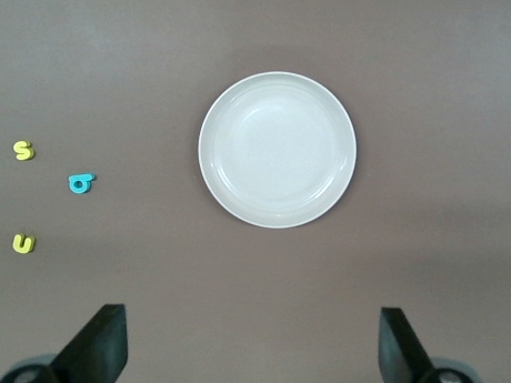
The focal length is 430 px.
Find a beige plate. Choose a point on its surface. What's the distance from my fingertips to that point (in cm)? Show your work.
Where the fingertips would meet: pixel (256, 316), depth: about 16.4 cm
Beige plate: pixel (279, 151), depth: about 56.0 cm
Ahead = object depth - fingertip depth = 56.0 - 16.4 = 39.6 cm
Right of the fingertips: about 0.3 cm
Down from the fingertips: about -7.1 cm
Total distance = sqrt(ahead^2 + right^2 + down^2) = sqrt(39.6^2 + 0.3^2 + (-7.1)^2) = 40.2 cm
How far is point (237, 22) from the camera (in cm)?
54.6
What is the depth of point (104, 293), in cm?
59.4
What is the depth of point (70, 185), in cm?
57.0
